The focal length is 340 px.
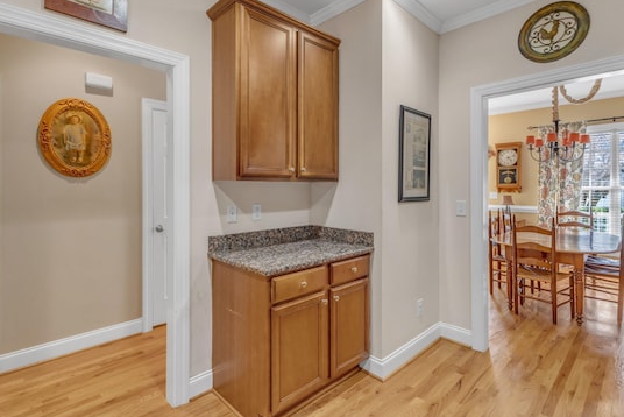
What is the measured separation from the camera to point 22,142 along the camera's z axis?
2492mm

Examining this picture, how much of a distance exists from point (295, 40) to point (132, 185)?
1957 mm

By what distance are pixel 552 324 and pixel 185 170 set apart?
11.9 ft

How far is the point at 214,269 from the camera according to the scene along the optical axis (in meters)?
2.26

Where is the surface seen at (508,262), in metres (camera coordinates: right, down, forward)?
(2.17, 0.59, 3.81)

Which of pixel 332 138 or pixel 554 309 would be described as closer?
pixel 332 138

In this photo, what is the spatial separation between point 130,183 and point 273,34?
74.1 inches

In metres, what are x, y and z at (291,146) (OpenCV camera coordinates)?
(-0.14, -0.44, 2.33)

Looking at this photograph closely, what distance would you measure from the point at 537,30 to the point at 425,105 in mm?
906

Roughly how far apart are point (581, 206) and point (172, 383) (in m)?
6.24

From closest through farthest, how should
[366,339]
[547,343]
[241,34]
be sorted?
[241,34] < [366,339] < [547,343]

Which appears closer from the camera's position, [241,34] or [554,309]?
[241,34]

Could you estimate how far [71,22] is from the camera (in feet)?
5.53

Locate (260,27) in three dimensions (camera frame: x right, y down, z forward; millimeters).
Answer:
(-335, -1167, 2127)

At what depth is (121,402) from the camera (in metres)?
2.16

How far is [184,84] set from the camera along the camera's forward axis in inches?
82.2

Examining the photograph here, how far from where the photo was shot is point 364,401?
2.21 metres

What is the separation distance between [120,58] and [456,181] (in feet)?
8.68

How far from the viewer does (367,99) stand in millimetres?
2479

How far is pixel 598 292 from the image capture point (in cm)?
432

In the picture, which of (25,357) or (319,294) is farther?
(25,357)

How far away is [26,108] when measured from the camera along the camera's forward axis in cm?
249

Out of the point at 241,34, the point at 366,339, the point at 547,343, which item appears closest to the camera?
the point at 241,34
